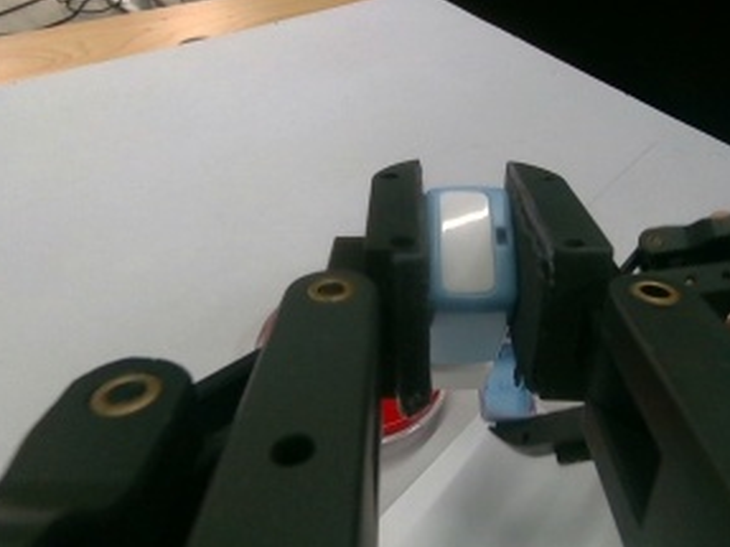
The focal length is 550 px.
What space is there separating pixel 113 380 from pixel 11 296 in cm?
21.3

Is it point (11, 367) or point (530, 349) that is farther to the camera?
point (11, 367)

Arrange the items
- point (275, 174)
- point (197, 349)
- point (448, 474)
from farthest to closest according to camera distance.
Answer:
point (275, 174) > point (197, 349) > point (448, 474)

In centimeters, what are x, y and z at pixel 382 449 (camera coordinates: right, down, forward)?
(0.7, 6.8, 21.6)

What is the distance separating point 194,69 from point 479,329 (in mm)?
346

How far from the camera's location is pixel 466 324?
0.100 metres

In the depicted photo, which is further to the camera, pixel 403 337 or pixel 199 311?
pixel 199 311

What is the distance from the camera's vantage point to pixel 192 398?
67mm

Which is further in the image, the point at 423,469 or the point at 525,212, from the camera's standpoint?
the point at 423,469

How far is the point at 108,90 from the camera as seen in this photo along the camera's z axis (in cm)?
35.2

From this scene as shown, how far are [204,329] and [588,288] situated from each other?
0.635 ft

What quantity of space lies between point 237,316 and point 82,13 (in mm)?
1709

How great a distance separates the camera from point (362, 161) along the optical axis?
0.342 metres

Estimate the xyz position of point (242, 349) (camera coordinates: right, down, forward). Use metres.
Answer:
(-0.050, 0.032, 0.239)

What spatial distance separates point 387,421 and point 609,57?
0.756 m

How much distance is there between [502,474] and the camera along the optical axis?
0.213m

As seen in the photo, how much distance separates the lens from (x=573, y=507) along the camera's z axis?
208mm

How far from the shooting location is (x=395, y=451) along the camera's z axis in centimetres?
21.5

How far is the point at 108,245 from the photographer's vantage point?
269 millimetres

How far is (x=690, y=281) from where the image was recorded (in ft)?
0.541

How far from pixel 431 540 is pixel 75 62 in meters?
0.389

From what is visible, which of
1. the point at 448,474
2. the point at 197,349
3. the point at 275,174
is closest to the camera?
the point at 448,474

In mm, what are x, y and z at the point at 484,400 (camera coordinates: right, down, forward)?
(37, 39, 168)
